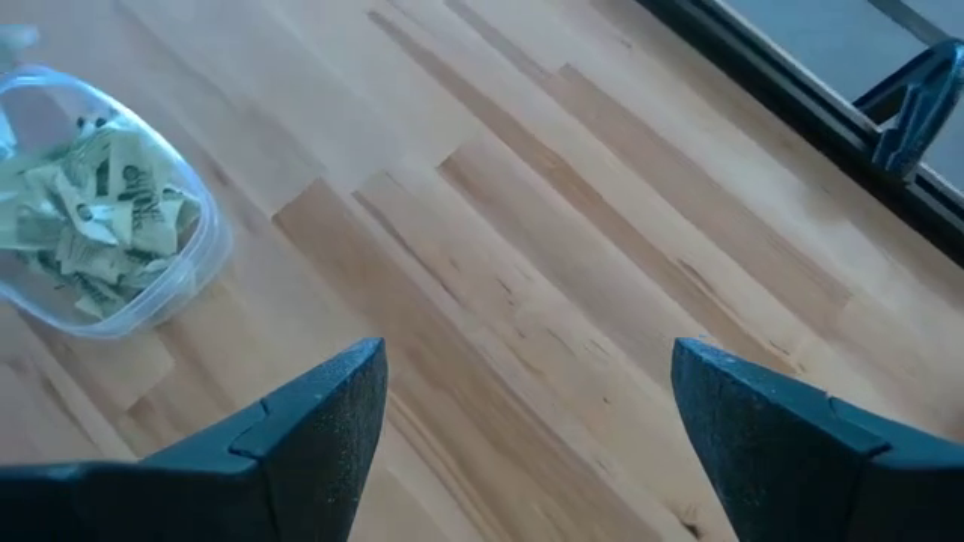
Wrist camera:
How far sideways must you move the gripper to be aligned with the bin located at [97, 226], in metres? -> left: 0.203 metres
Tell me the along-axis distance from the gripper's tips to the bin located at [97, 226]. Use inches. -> 5.2 inches
